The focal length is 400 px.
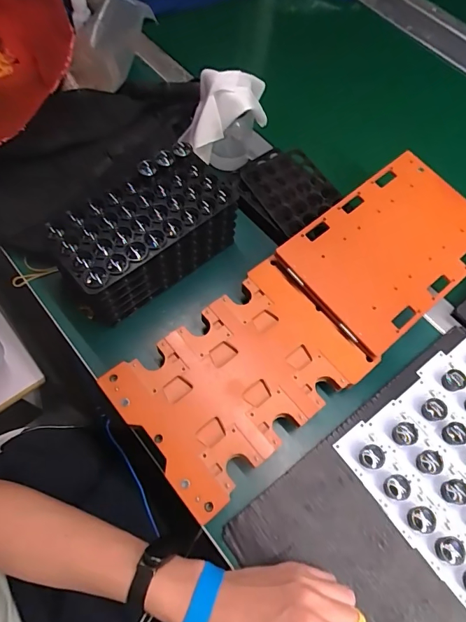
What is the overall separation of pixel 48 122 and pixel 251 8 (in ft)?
1.915

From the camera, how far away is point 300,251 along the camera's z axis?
0.453 meters

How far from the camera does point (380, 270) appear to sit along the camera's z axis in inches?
17.82

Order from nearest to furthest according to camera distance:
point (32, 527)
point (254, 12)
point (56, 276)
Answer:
point (32, 527), point (56, 276), point (254, 12)

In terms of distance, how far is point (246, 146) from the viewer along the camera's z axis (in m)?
0.596

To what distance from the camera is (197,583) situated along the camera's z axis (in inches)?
13.47

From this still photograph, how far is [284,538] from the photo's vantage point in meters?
0.384

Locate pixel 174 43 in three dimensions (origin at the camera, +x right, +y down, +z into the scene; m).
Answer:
(-0.122, -0.559, 0.841)

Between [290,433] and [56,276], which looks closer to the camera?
[290,433]

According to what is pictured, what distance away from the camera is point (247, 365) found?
0.421 meters

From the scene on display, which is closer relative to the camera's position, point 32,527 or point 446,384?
point 32,527

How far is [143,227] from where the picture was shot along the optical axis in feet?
1.371

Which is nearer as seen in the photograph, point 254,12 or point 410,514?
point 410,514

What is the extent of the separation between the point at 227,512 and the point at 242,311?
20.3 cm

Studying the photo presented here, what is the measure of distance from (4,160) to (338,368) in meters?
0.492

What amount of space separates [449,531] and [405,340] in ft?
0.647

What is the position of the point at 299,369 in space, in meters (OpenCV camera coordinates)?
(0.070, 0.062, 0.424)

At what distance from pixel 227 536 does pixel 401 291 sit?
0.310 metres

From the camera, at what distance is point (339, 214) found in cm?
47.3

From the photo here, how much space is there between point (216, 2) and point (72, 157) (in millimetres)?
520

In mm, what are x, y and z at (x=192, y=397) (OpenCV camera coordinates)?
(-41, 87, 404)

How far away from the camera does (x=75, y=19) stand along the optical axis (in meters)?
0.601

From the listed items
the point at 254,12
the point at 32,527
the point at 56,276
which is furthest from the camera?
the point at 254,12
